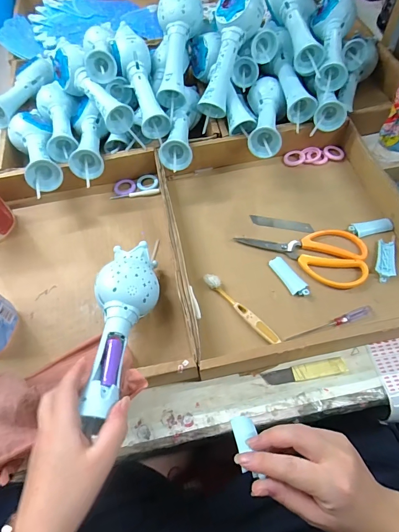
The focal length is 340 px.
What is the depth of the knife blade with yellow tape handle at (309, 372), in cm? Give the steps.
Edges: (263, 379), (346, 364)
Real size parallel to the image plane ≈ 10.4 cm
Size in pixels = √((346 - 263)² + (379 - 364)²) = 84 px
Distance = focal length × real size / size in pixels = 340 × 10.4 / 84 = 42.1 cm
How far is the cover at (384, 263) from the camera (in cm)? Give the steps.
Edges: (382, 239), (385, 282)
Real size parallel to the image plane ≈ 6.3 cm
Size in pixels = √((385 - 382)² + (282 - 239)²) = 43 px
Distance = focal length × real size / size in pixels = 340 × 6.3 / 43 = 49.8 cm
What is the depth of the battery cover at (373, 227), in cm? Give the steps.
Edges: (349, 231), (393, 224)
Real size parallel to the image plane ≈ 7.0 cm
Size in pixels = √((393 - 349)² + (231 - 224)²) = 45 px
Distance = focal length × real size / size in pixels = 340 × 7.0 / 45 = 52.9 cm
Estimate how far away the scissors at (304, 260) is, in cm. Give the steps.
Edges: (240, 237), (347, 289)
Real size parallel to the image plane ≈ 17.7 cm
Size in pixels = √((347 - 240)² + (289 - 237)²) = 119 px
Distance = focal length × real size / size in pixels = 340 × 17.7 / 119 = 50.6 cm
